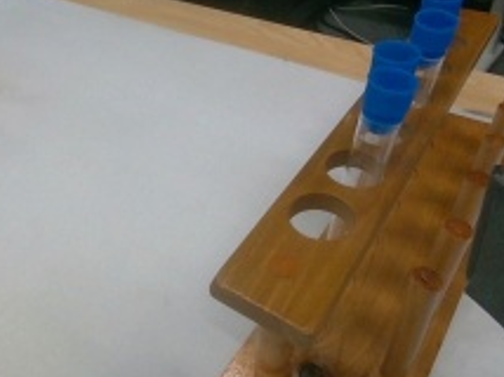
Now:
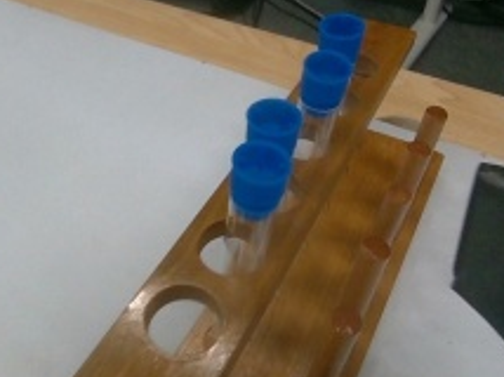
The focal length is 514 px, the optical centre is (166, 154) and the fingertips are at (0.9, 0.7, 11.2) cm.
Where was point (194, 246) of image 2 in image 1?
[322, 166]
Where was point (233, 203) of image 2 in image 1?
[364, 120]
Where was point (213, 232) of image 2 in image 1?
[335, 160]
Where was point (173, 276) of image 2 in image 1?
[307, 187]
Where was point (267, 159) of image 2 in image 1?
[394, 80]
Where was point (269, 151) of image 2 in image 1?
[397, 73]
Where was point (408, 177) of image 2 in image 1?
[490, 154]
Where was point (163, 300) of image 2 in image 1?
[299, 207]
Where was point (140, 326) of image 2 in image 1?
[285, 217]
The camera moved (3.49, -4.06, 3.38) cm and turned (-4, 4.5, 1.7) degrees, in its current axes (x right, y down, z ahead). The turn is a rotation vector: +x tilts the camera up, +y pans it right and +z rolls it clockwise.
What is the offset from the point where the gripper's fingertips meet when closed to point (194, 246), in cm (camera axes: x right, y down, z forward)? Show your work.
In image 1: (322, 166)
Lens distortion: small
Without the rotation = (322, 166) rotated by (4, -4.5, -1.7) degrees = (279, 126)
Shift in y = 126 - 246 = -120 px
Pixels from centre = 126 - 154 = -28 px
Depth = (focal length * move down - pixels from centre * move ahead) / shift = (514 * (-4.06) - (-28) * 3.38) / (-120) = (-2086.84 - (-94.64)) / (-120) = -1992.2 / (-120) = 16.6 cm
Right of the camera = (x - centre x) * depth / focal length = (194 - 166) * 16.6 / 514 = 0.9 cm
Down from the camera = (y - centre y) * depth / focal length = (246 - 154) * 16.6 / 514 = 3.0 cm
From the fingertips = (right, down, depth) - fingertips = (0.9, 3.0, 16.6) - (0.9, 0.7, 11.2) = (0.0, 2.3, 5.4) cm
Between the fingers? no
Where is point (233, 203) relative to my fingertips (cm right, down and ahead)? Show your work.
In image 1: (364, 120)
Lens distortion: small
Without the rotation = (364, 120) rotated by (4, -4.5, -1.7) degrees = (319, 80)
Shift in y = 80 - 203 = -123 px
Pixels from centre = 80 - 154 = -74 px
Depth = (focal length * move down - pixels from centre * move ahead) / shift = (514 * (-4.06) - (-74) * 3.38) / (-123) = (-2086.84 - (-250.12)) / (-123) = -1836.72 / (-123) = 14.9 cm
Right of the camera = (x - centre x) * depth / focal length = (233 - 166) * 14.9 / 514 = 1.9 cm
Down from the camera = (y - centre y) * depth / focal length = (203 - 154) * 14.9 / 514 = 1.4 cm
From the fingertips = (right, down, depth) - fingertips = (1.9, 1.4, 14.9) - (0.9, 0.7, 11.2) = (1.0, 0.7, 3.7) cm
Between the fingers? no
